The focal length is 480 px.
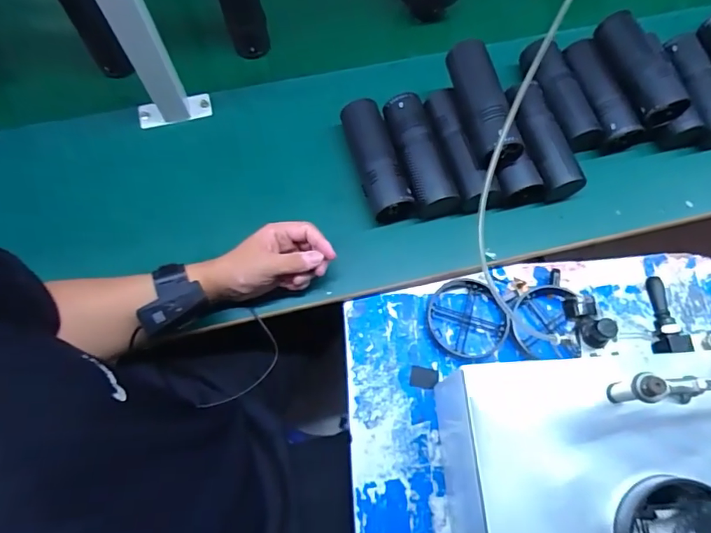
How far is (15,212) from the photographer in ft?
2.237

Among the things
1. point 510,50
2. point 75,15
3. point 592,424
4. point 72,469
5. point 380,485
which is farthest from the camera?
point 510,50

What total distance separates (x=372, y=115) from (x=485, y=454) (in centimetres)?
43.7

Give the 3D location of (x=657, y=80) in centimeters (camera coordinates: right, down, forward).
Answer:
(38.8, -23.9, 61.9)

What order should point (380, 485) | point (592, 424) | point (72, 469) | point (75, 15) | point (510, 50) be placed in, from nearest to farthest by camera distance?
1. point (72, 469)
2. point (592, 424)
3. point (380, 485)
4. point (75, 15)
5. point (510, 50)

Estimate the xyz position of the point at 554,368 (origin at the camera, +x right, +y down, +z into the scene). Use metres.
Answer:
(0.180, 0.093, 0.436)

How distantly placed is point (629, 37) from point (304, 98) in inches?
18.07

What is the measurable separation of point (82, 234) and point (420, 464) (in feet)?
1.856

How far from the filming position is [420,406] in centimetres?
57.0

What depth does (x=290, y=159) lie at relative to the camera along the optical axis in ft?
2.393

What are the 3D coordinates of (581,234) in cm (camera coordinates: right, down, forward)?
(30.0, -4.2, 64.1)

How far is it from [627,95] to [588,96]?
1.80 inches

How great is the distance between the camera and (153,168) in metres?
0.706

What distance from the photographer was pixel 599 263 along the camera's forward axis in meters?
0.640

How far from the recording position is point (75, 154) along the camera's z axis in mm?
689

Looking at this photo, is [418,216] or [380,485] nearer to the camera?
[380,485]

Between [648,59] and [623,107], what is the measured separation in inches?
2.56

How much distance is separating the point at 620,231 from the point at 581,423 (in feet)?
1.104

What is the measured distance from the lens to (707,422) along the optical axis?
41.9 centimetres

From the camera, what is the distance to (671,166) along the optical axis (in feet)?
2.251

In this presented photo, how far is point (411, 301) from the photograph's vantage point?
614mm

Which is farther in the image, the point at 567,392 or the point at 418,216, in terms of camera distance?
the point at 418,216

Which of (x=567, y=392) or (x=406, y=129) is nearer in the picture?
(x=567, y=392)
